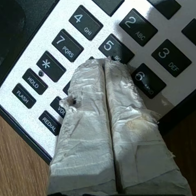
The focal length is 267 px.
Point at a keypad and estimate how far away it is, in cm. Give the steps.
Pixel: (136, 27)
Opposite edges: (126, 16), (150, 38)
Span in the image = √((150 − 126)² + (38 − 16)²) = 33 px
True span ≈ 1.5 cm
Distance from the camera = focal length × true span ÷ span in the image = 267 × 1.5 ÷ 33 = 12.1 cm
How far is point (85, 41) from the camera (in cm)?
13.4
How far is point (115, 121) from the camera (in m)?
0.090
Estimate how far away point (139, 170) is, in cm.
7.4
